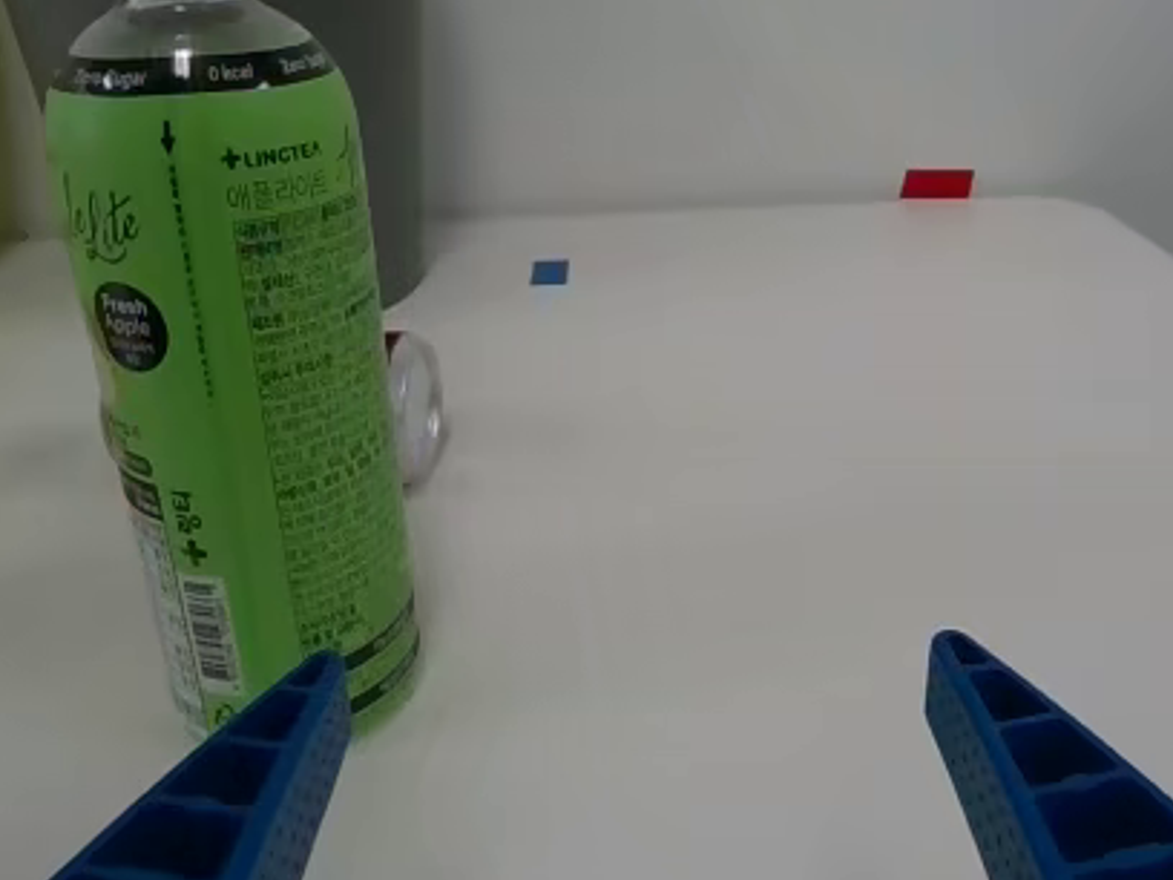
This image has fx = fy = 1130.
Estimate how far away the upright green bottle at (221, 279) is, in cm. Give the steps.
Actual span ≈ 6.1 cm
Edges: (80, 307), (374, 249)
Span in pixels = √((374 - 80)² + (307 - 249)²) = 300 px
Depth = focal length × actual span / span in pixels = 1130 × 6.1 / 300 = 23.0 cm
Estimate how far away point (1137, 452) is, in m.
0.41
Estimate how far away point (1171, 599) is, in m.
0.33
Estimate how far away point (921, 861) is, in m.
0.25
